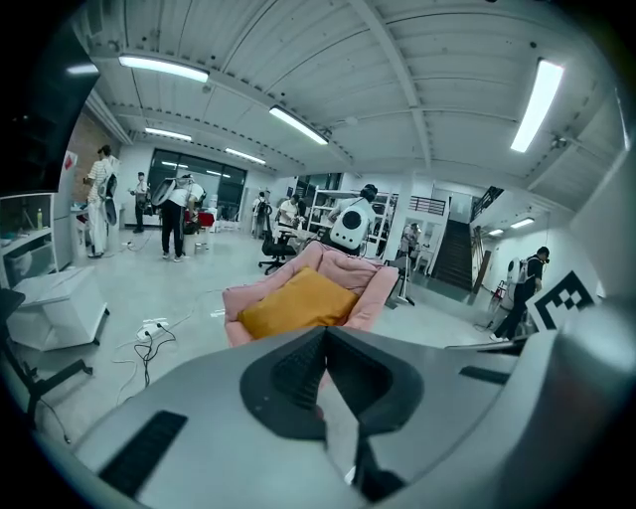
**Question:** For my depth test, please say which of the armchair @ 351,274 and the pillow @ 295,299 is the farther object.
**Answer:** armchair

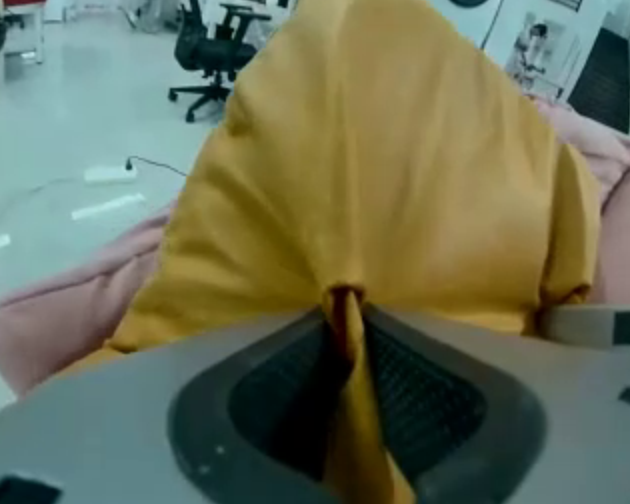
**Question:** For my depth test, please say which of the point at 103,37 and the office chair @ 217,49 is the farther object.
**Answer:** point at 103,37

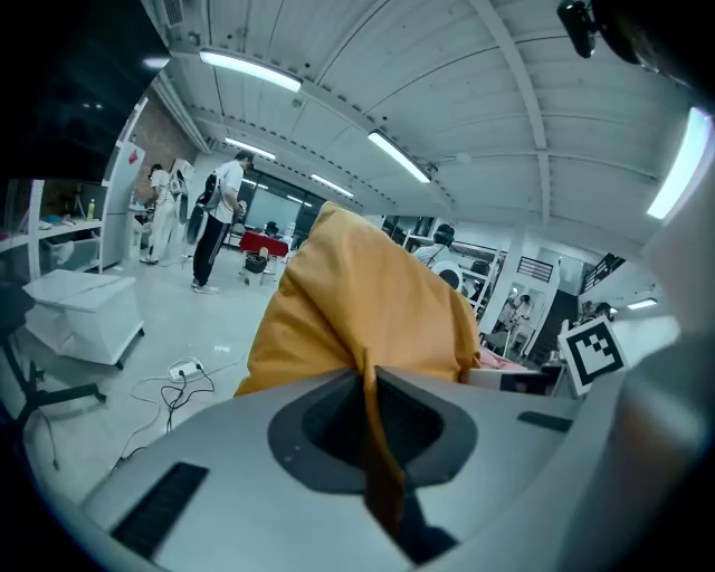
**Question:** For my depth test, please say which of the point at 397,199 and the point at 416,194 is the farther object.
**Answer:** point at 397,199

